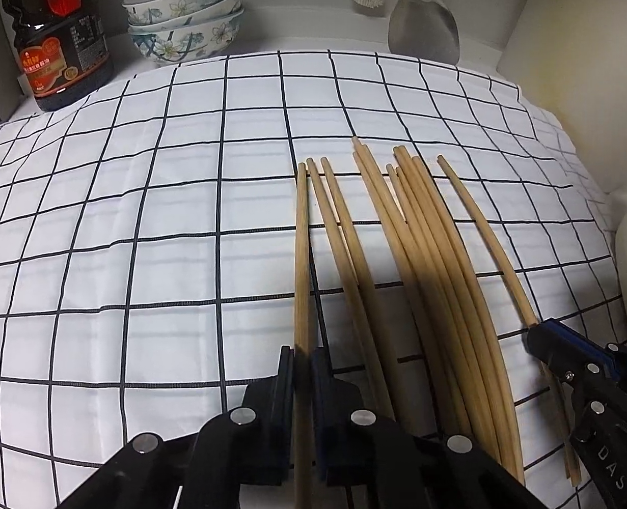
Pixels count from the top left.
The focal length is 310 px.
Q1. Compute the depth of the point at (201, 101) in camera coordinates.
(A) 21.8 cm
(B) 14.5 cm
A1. A

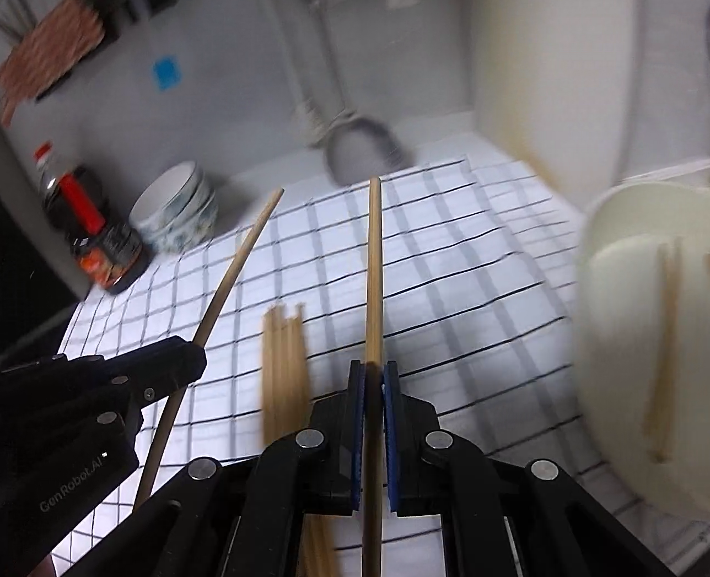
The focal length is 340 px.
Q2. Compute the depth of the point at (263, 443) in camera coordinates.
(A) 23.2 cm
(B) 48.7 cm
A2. A

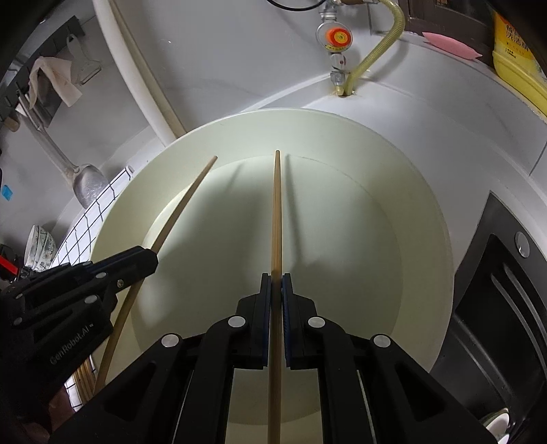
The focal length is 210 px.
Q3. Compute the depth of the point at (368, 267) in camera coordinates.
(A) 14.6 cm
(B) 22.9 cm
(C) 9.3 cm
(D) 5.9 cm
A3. A

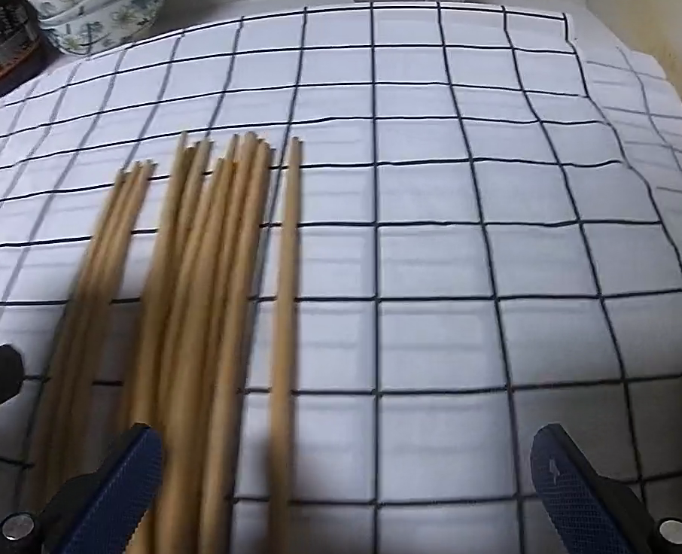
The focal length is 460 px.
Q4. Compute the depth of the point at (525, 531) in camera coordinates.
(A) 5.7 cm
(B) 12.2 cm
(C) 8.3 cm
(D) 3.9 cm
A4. B

